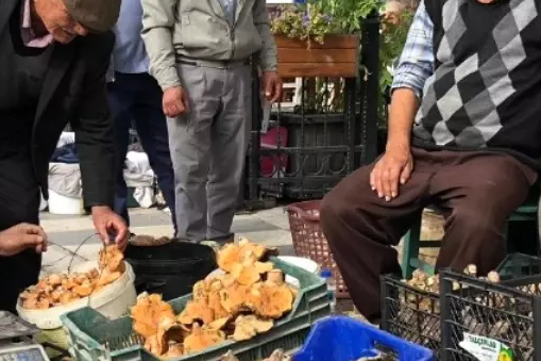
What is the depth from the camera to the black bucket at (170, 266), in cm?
420.7
